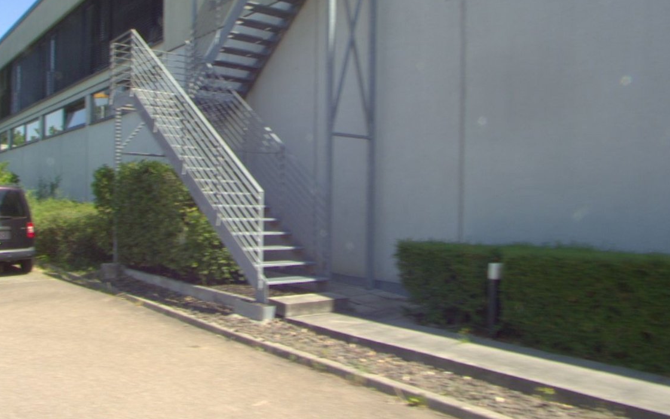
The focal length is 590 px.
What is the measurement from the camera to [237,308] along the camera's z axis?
7320 mm

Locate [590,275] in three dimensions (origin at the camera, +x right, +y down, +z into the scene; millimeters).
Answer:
(2154, 546, 5325)

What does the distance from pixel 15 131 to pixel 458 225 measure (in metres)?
25.8

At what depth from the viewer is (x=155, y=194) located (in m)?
9.19

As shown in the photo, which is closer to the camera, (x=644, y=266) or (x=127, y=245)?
(x=644, y=266)

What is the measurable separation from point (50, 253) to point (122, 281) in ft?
14.4

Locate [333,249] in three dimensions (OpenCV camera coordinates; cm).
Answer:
(-4, 54, 828)

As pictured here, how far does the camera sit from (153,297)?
867 centimetres

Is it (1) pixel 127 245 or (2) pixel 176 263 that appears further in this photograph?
(1) pixel 127 245

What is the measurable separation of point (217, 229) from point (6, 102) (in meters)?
25.6

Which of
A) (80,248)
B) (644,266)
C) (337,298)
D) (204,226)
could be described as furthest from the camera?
(80,248)

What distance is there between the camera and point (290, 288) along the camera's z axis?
8.43 meters

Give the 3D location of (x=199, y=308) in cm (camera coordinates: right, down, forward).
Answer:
(-185, 129, 781)

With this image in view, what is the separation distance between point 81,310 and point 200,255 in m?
1.86

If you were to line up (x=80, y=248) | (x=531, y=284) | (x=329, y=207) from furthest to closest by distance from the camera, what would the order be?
(x=80, y=248)
(x=329, y=207)
(x=531, y=284)

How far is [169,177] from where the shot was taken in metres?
8.97

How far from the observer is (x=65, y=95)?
66.2ft

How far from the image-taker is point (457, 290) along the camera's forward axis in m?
6.36

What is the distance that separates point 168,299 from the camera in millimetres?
8462

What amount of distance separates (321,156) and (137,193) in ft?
10.4

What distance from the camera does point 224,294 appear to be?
7.84 m

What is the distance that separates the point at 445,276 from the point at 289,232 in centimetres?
265
